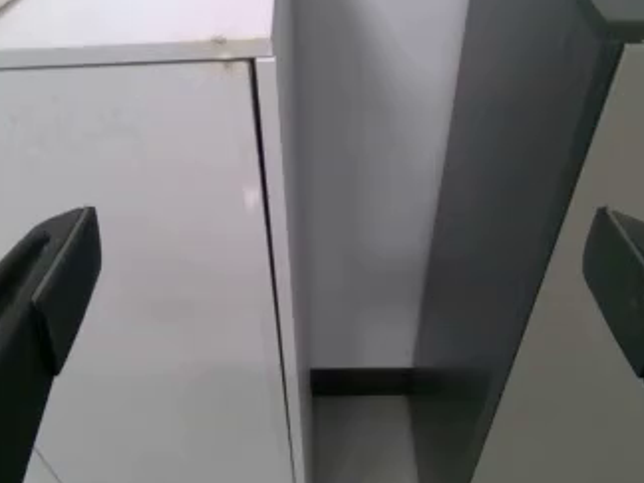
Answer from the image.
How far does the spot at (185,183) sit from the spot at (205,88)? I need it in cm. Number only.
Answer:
8.3
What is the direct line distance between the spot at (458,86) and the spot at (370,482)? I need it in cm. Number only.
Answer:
61.8
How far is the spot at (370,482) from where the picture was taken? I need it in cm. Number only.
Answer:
100.7
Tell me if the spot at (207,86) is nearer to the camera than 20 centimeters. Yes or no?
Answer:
No.
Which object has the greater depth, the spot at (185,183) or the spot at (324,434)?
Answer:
spot at (324,434)
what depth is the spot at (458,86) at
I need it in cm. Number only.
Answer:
75.3
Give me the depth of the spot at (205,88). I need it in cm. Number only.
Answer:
40.8
